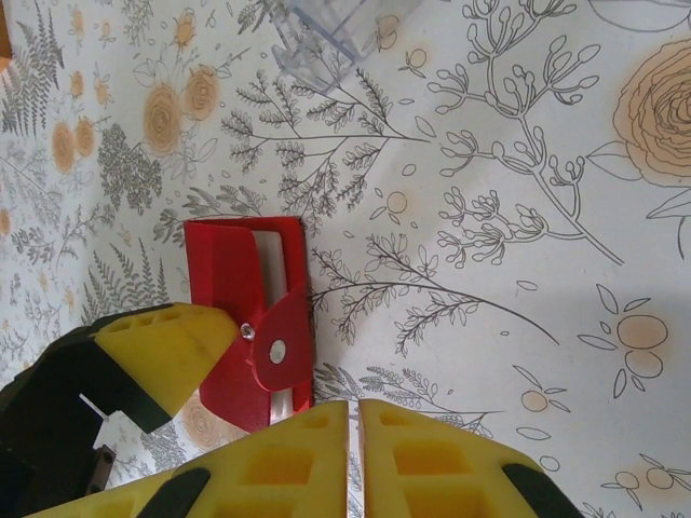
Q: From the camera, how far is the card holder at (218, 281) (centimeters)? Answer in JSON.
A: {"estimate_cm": 21.0}
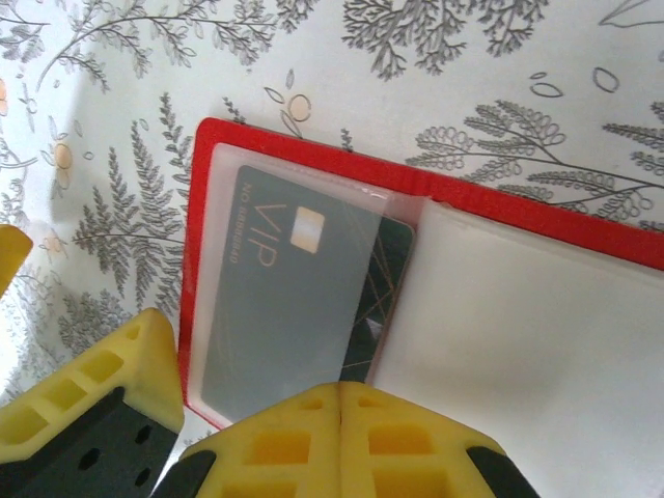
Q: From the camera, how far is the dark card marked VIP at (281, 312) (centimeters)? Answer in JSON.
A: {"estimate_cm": 11.9}
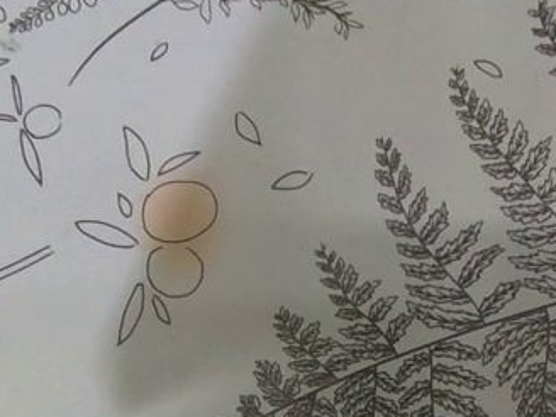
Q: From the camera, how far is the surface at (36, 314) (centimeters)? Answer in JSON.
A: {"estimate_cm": 11.4}
